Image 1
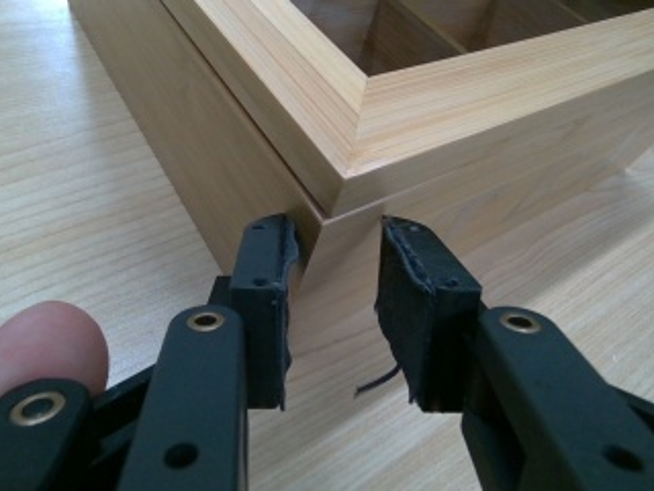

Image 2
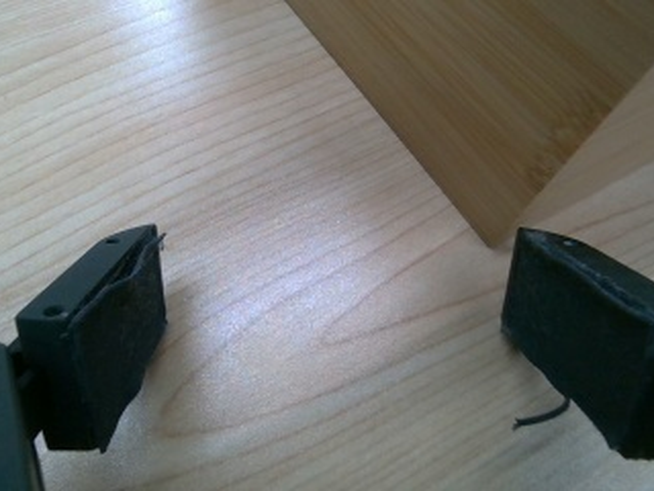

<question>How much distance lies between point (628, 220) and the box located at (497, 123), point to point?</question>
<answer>55 mm</answer>
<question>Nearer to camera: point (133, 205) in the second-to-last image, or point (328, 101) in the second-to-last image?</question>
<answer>point (328, 101) in the second-to-last image</answer>
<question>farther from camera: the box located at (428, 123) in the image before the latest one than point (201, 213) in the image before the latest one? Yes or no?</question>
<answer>no</answer>
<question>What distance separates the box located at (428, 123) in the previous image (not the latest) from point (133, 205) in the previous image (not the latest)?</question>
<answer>126 mm</answer>
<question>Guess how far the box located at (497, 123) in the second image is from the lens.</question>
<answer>93 mm</answer>
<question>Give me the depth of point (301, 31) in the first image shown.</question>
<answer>99 mm</answer>
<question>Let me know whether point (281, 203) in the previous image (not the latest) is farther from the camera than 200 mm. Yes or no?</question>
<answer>no</answer>
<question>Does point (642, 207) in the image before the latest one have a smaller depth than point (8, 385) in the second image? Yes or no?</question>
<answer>no</answer>
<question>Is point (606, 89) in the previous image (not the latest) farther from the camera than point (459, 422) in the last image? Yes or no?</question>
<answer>yes</answer>
